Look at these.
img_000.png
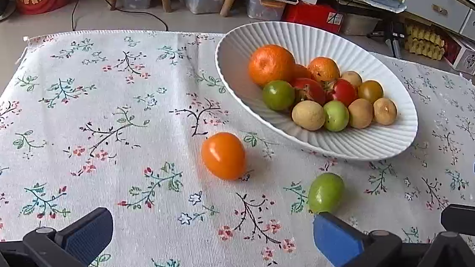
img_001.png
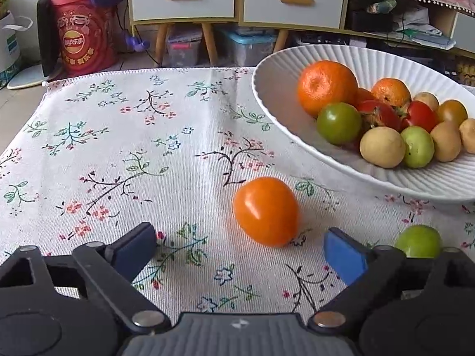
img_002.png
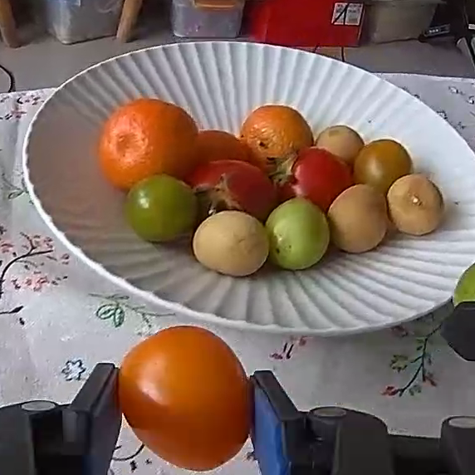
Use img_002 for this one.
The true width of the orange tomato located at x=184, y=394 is 0.03 metres.
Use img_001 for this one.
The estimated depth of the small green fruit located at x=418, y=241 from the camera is 0.12 metres.
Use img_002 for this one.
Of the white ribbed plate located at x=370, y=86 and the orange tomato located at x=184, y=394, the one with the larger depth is the white ribbed plate.
